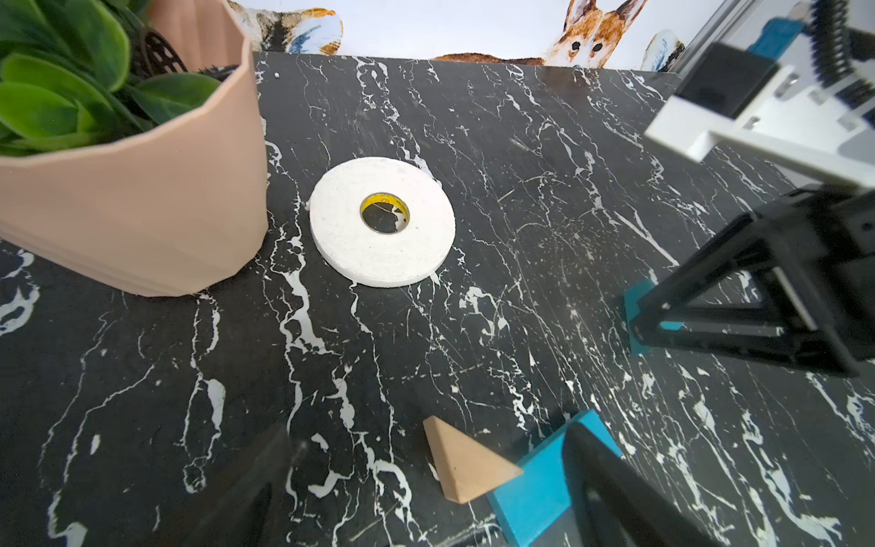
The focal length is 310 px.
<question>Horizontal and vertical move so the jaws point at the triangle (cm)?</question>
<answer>2.3 centimeters right / 7.5 centimeters down</answer>
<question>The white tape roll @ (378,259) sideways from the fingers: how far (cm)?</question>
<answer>3.8 centimeters left</answer>
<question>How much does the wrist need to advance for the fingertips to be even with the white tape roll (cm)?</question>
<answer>roughly 14.8 centimeters</answer>
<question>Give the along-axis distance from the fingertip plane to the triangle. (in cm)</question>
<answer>roughly 3.7 centimeters</answer>
